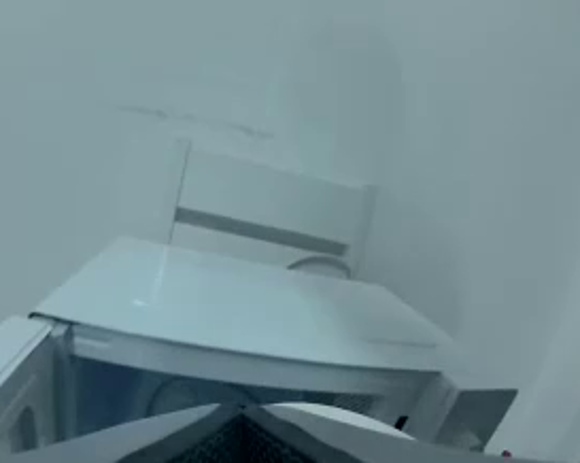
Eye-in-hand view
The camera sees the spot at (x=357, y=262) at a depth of 23.1in.
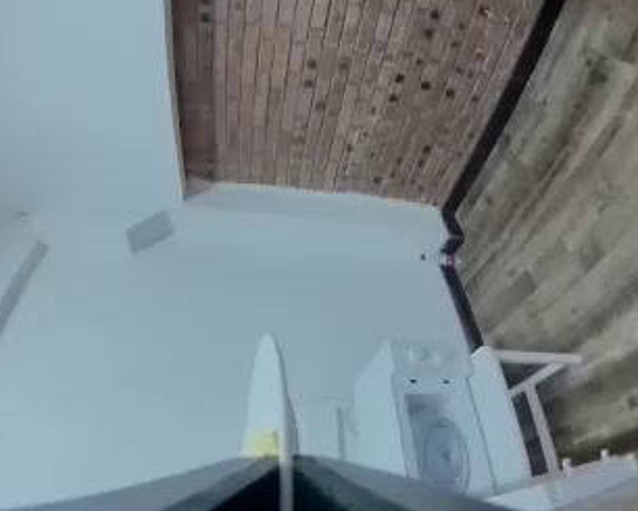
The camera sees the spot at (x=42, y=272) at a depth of 43.6in.
